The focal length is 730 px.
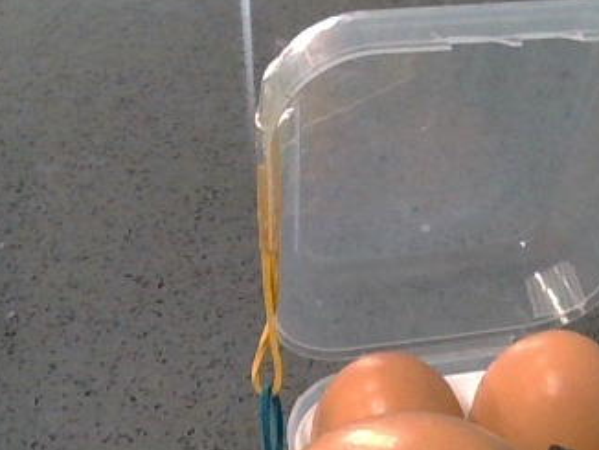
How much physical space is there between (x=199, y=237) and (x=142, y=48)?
8.00 inches

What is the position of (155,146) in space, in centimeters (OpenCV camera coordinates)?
(-7.4, -4.0, 38.4)

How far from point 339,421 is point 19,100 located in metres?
0.320

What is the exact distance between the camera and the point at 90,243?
0.319 meters

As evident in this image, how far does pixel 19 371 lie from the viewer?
0.852 feet

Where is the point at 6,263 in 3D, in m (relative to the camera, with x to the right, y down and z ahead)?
(-0.123, 0.017, 0.309)

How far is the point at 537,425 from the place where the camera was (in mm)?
178

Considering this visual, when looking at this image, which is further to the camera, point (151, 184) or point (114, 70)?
point (114, 70)

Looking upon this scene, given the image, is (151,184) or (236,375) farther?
(151,184)

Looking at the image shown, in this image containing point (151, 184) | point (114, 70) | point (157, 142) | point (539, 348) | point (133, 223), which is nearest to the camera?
point (539, 348)

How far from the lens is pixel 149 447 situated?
0.763ft

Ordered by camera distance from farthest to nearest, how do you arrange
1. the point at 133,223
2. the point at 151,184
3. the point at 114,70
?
the point at 114,70 > the point at 151,184 > the point at 133,223

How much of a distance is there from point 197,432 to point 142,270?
0.089 metres

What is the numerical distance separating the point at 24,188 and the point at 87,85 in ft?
0.346

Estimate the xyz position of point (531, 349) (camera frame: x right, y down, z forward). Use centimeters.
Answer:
(6.2, 3.3, 19.0)

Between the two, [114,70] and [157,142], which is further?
[114,70]

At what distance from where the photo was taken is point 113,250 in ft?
1.034

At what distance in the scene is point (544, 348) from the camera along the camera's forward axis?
0.189m

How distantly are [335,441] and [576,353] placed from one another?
123 mm

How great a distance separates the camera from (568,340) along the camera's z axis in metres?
0.190

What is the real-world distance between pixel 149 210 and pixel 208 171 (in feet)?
0.129

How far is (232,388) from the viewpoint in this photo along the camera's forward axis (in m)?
0.252

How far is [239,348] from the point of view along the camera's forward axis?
0.878 ft
